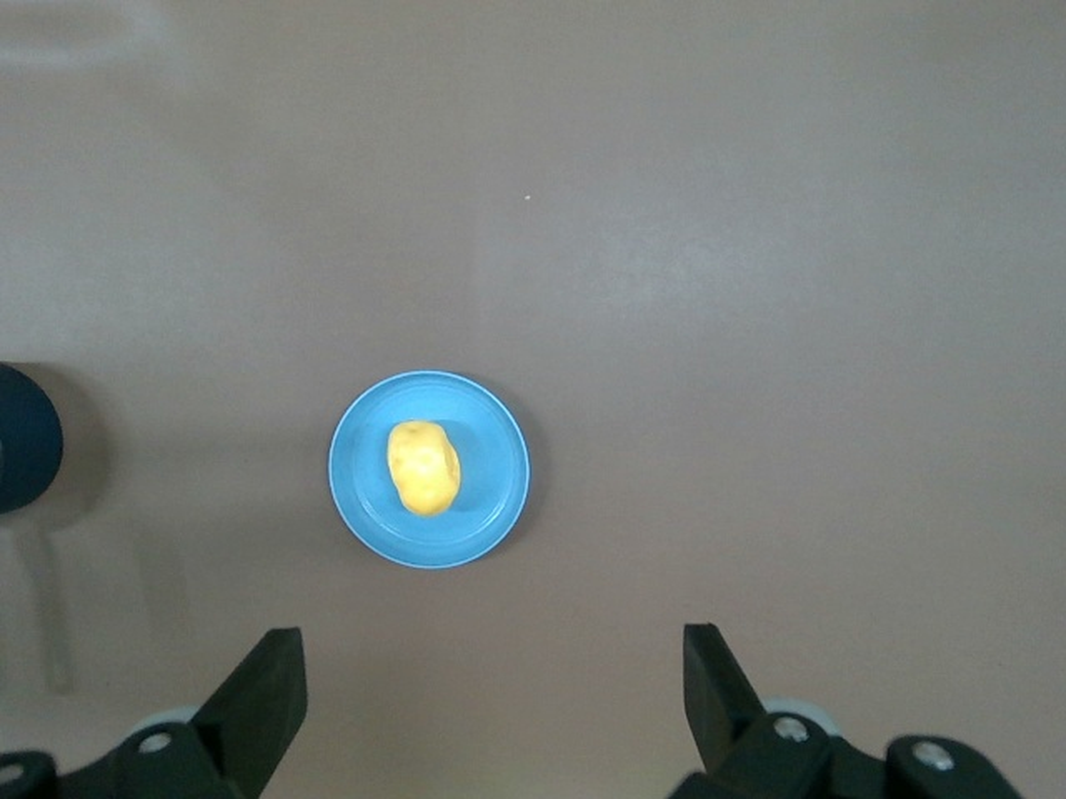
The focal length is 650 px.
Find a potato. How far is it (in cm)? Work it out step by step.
Position in the image: (425, 468)
Edges: (411, 421), (437, 512)
Span in the image = √((437 - 411)² + (512 - 421)²) = 95 px
True span ≈ 9.0 cm
Depth = focal length × true span / span in the image = 650 × 9.0 / 95 = 61.6 cm
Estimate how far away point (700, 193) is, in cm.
61.4
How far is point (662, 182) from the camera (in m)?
0.61
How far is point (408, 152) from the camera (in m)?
0.62
